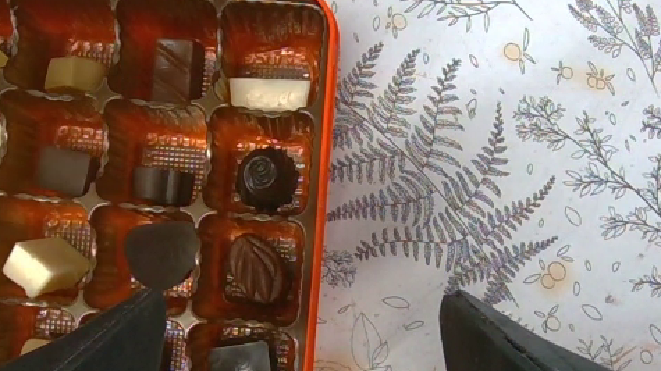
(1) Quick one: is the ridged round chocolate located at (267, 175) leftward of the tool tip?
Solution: yes
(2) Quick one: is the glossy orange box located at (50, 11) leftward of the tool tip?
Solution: yes
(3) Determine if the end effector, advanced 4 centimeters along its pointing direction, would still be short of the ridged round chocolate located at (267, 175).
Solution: yes
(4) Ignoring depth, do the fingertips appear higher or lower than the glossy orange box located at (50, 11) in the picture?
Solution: The fingertips are lower in the picture.
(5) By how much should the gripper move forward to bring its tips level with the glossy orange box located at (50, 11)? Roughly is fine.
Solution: It's 6 inches.
